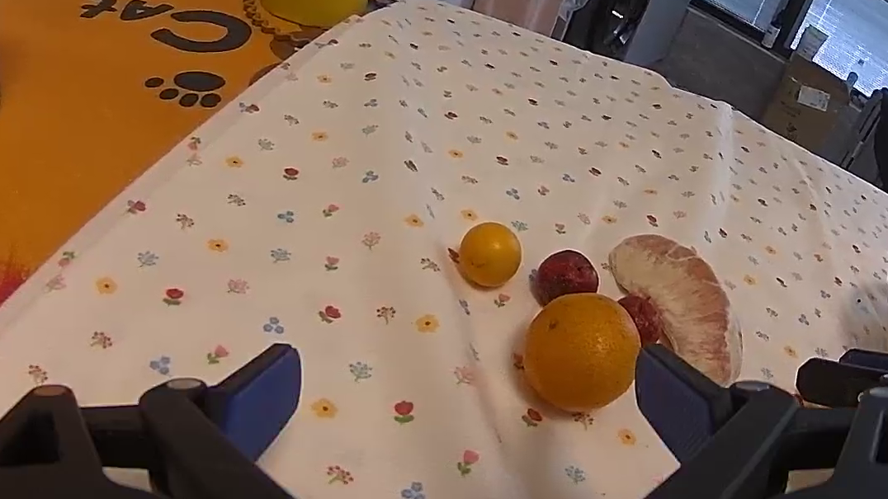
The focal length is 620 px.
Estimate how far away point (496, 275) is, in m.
0.245
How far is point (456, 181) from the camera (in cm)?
30.0
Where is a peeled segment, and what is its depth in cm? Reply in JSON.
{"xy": [658, 268], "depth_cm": 27.2}
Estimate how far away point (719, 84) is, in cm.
263.6
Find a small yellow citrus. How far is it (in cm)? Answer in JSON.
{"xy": [488, 253], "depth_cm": 24.1}
